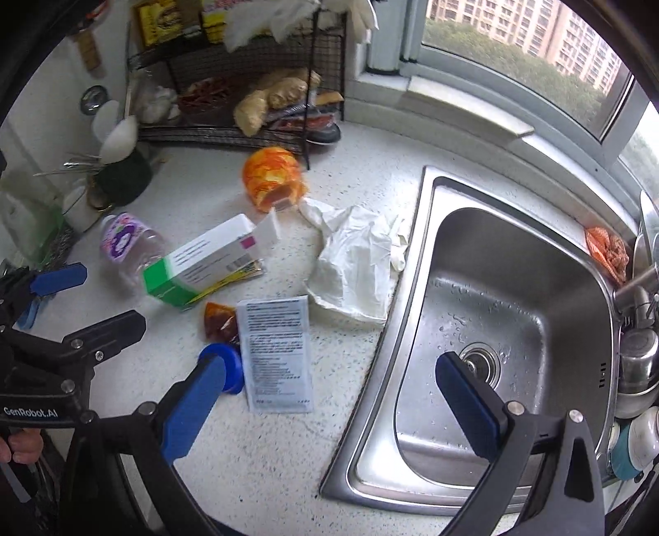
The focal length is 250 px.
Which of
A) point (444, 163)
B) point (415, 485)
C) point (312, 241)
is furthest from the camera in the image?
point (444, 163)

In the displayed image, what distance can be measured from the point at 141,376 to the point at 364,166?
0.37 meters

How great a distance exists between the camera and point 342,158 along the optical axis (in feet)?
1.03

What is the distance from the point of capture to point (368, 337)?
0.22 metres

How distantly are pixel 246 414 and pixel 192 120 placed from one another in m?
0.41

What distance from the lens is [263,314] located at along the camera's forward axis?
0.663 feet

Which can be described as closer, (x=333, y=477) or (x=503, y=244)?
(x=333, y=477)

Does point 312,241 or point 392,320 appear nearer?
point 392,320

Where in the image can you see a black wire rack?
(243,83)

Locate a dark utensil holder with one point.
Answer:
(124,177)

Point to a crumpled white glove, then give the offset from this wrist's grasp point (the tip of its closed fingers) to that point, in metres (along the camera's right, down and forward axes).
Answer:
(358, 264), offset (0.022, -0.051, 0.083)

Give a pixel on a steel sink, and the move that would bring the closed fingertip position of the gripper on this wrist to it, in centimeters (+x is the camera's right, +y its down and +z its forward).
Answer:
(494, 330), offset (31.8, 5.9, 28.0)

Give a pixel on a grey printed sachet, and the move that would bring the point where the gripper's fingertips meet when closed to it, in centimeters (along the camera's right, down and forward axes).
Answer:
(278,355), offset (-4.5, 2.4, 6.8)

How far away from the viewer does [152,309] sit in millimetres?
224

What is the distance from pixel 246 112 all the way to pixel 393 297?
0.26 metres

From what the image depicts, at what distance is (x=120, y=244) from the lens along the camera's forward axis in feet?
0.66

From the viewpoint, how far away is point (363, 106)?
320mm

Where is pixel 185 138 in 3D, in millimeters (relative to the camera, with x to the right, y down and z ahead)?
(-236, -231, 306)

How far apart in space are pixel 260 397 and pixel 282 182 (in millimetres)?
198

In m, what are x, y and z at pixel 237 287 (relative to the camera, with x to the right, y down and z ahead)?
(-0.093, 0.006, 0.237)

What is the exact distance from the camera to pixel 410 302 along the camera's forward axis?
23.3 cm

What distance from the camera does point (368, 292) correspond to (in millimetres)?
213
